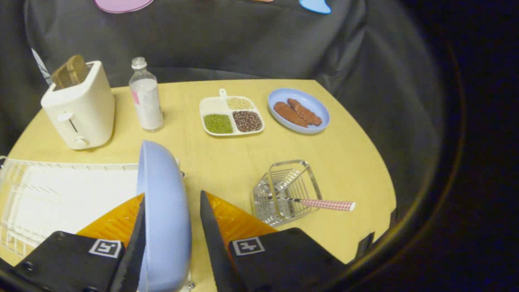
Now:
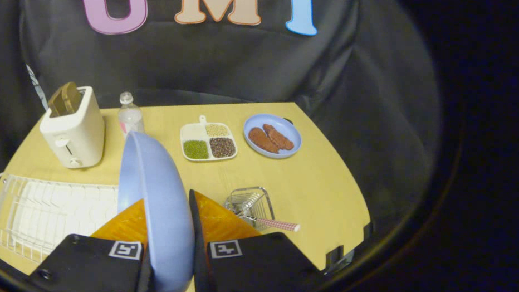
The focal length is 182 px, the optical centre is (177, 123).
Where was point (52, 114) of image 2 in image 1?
[56, 88]
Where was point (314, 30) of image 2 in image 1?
[328, 9]
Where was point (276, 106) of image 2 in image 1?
[297, 83]
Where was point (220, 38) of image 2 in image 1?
[234, 14]
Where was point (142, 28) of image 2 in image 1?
[152, 4]
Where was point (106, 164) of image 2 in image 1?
[116, 143]
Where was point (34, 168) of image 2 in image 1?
[37, 152]
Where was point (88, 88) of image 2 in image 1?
[96, 63]
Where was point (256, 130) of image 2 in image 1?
[281, 104]
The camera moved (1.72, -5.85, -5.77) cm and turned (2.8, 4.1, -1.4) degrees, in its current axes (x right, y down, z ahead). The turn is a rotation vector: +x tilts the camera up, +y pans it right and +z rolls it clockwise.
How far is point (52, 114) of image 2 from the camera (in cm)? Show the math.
In image 1: (56, 88)
Lens distortion: too large to triangulate
Depth by eye ≈ 40.1 cm
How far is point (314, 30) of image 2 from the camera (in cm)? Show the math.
In image 1: (328, 9)
Lens distortion: too large to triangulate
Depth by eye ≈ 54.3 cm
